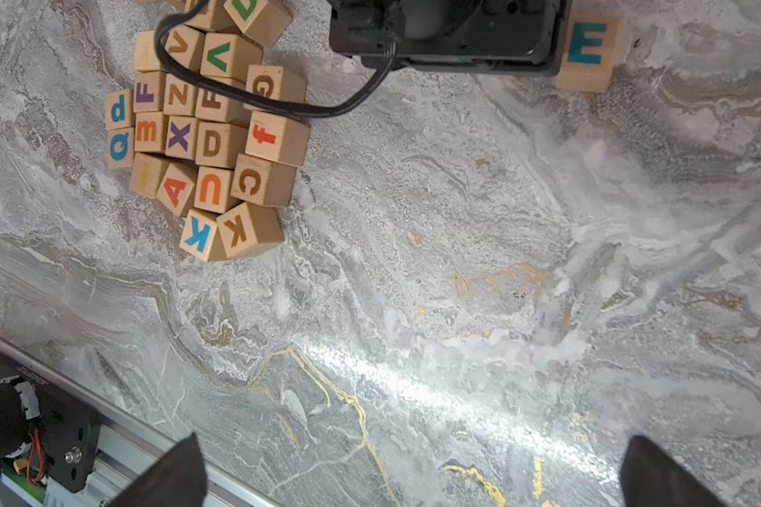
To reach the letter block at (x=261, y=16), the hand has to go left.
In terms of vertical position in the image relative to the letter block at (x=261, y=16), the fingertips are further down.
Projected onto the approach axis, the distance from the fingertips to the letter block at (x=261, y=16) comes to 270mm.
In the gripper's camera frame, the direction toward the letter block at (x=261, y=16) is up.
